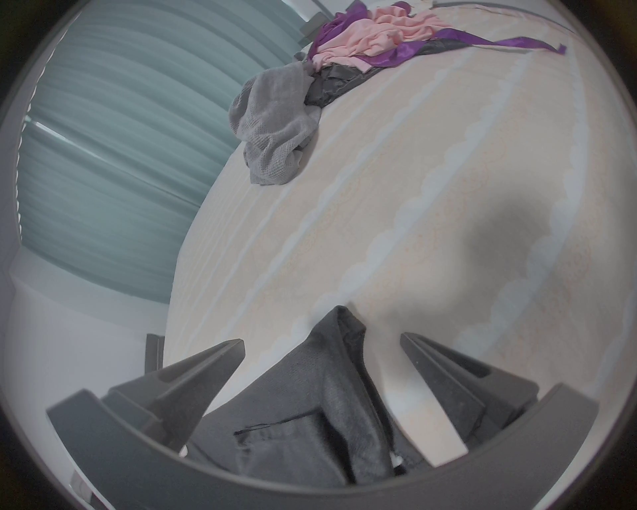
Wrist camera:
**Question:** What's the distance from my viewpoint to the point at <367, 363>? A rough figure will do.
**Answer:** I'd say 9 centimeters.

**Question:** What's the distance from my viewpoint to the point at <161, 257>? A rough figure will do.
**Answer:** I'd say 152 centimeters.

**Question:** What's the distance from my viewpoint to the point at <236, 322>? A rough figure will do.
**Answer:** I'd say 20 centimeters.

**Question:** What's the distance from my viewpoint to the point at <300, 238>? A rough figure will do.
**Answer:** I'd say 17 centimeters.

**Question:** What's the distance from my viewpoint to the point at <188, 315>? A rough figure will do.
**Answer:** I'd say 41 centimeters.

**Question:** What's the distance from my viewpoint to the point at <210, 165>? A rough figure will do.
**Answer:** I'd say 116 centimeters.

